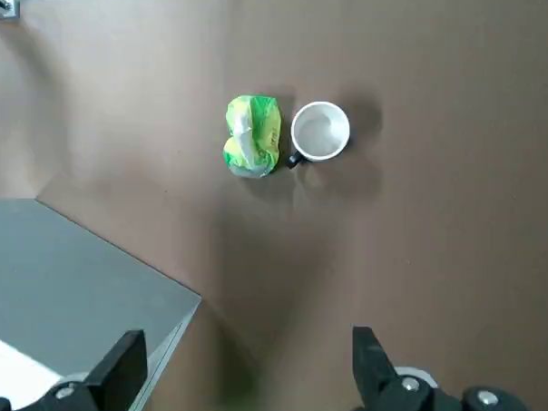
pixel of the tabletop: 434,215
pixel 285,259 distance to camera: 26.4 in
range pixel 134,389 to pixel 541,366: 31.1 in
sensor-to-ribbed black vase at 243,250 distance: ribbed black vase not found
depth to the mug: 25.8 in
